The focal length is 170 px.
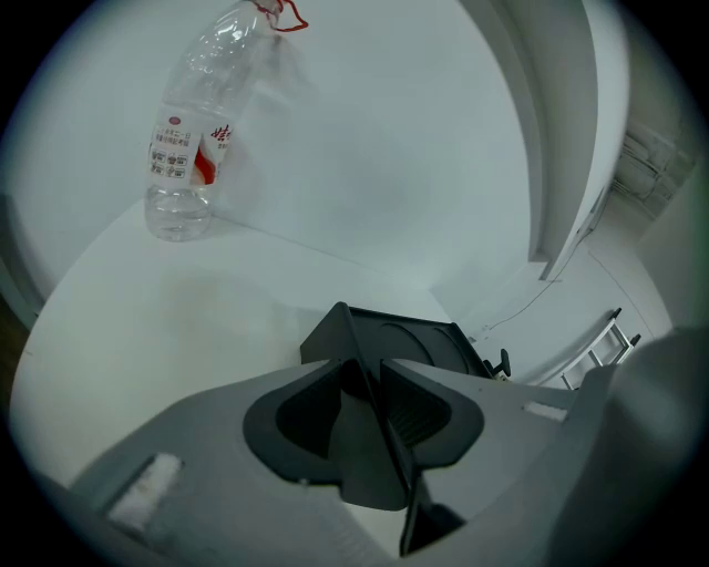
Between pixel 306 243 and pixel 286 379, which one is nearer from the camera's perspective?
pixel 286 379

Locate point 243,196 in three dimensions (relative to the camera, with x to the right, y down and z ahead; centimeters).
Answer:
(-17.0, -13.0, 20.9)

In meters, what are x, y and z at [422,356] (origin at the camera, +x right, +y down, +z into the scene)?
(0.062, 0.069, 0.142)

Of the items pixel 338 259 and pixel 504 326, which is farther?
pixel 504 326

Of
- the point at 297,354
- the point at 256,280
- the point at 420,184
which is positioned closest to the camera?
the point at 297,354

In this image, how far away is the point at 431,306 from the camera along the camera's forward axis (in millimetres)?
517

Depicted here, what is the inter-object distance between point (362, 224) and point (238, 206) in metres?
0.22

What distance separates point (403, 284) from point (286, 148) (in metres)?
0.43

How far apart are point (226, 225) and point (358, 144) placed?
23.7 cm

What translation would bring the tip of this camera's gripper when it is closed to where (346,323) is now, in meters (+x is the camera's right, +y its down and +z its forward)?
(-0.015, -0.024, 0.004)

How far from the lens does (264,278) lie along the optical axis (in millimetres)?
201

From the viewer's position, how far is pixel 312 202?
0.838 feet

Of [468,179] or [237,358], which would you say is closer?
[237,358]

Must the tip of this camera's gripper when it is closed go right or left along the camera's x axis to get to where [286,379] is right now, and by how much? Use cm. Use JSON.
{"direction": "left", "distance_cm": 4.1}

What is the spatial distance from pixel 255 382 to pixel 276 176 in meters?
0.26

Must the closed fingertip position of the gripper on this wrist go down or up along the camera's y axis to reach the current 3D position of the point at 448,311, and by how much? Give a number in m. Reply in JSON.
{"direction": "down", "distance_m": 0.110}

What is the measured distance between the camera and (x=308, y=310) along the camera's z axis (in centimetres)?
21.2

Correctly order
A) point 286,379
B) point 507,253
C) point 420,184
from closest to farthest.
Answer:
1. point 286,379
2. point 420,184
3. point 507,253

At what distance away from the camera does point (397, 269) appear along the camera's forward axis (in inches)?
17.78

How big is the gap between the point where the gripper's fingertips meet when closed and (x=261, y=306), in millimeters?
133

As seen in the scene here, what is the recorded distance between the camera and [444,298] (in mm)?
705

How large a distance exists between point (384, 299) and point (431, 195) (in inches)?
9.62

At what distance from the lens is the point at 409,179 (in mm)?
275

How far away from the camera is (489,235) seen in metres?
0.48

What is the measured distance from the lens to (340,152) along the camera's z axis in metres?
0.21

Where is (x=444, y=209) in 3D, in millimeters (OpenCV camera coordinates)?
(210, -171, 350)

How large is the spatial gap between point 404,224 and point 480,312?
128.9cm
